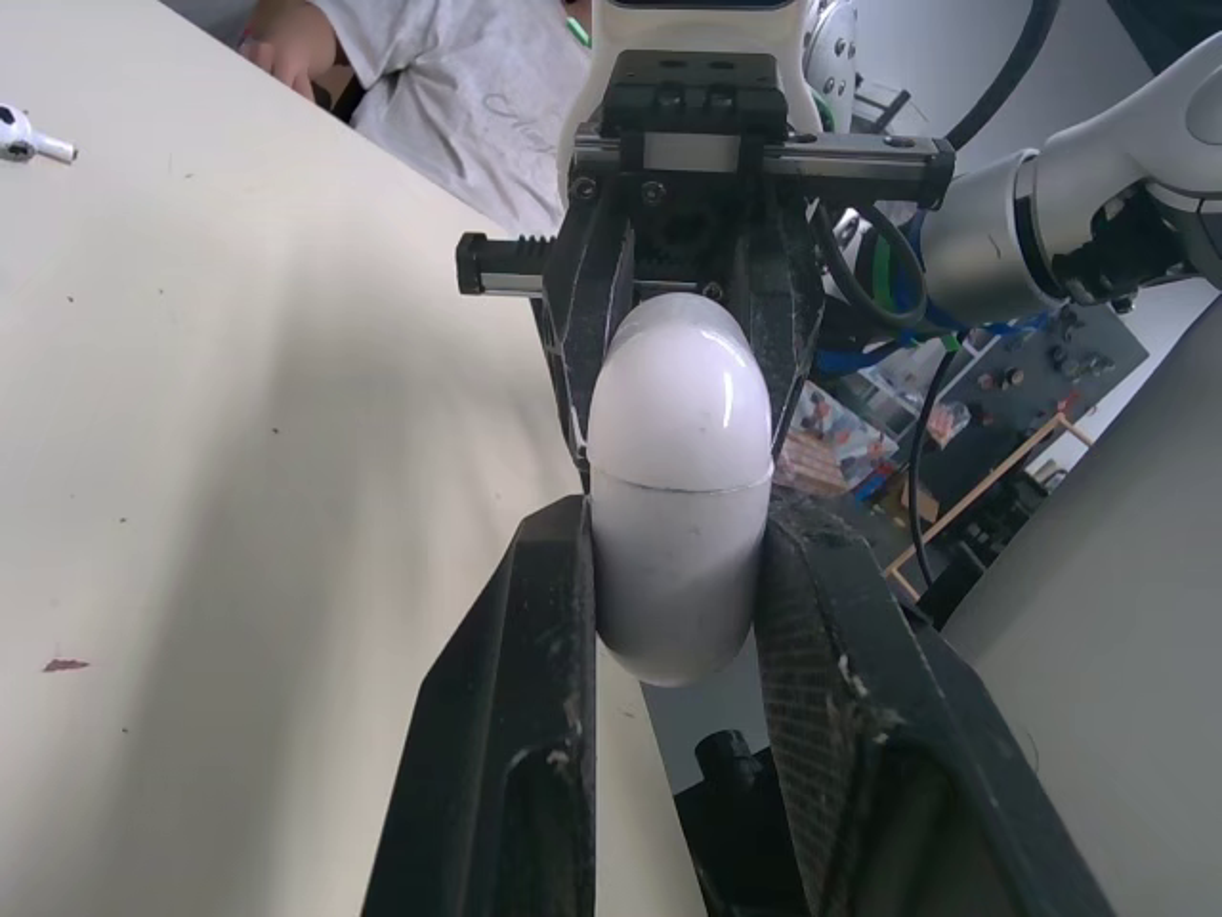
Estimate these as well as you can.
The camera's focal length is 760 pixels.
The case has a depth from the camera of 0.081 m.
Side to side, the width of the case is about 0.020 m.
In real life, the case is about 0.046 m long.
